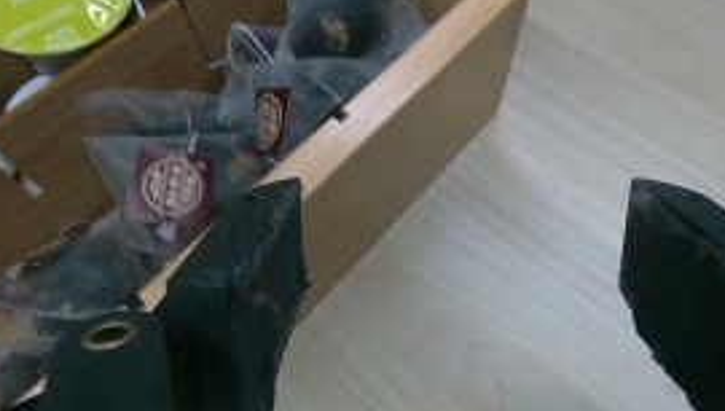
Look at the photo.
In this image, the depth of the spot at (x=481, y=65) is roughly 0.195 meters.
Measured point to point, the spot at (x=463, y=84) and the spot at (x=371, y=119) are 0.047 meters apart.
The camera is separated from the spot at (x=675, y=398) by 0.194 meters.
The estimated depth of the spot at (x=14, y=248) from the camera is 0.197 meters.
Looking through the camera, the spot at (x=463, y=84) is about 0.192 meters away.
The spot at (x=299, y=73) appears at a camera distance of 0.172 meters.
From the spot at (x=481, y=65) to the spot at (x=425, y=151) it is 0.036 meters.
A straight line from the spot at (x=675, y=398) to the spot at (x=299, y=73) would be 0.165 meters long.
